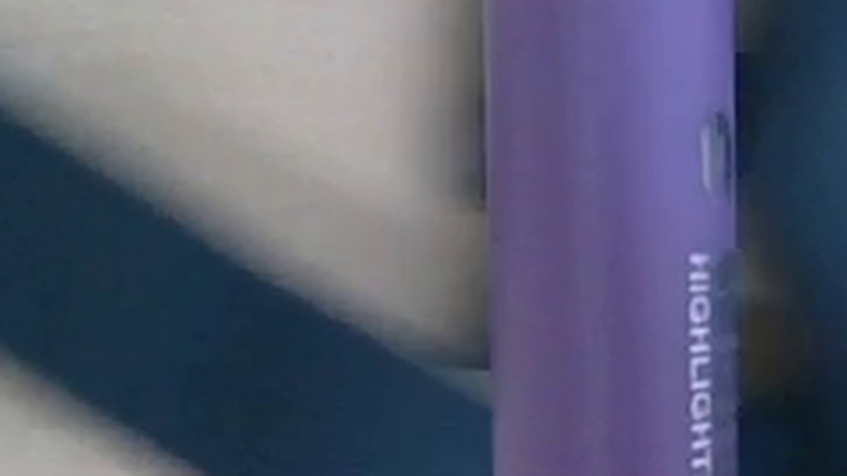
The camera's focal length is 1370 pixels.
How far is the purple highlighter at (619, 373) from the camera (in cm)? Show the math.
True size ≈ 1.4 cm
Edge pixels: (494, 375), (736, 372)
Size in pixels = sqrt((736 - 494)^2 + (375 - 372)^2) = 242 px
Depth = focal length * true size / size in pixels = 1370 * 1.4 / 242 = 7.9 cm
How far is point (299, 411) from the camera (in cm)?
14.4
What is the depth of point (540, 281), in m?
0.078
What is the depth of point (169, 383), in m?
0.141
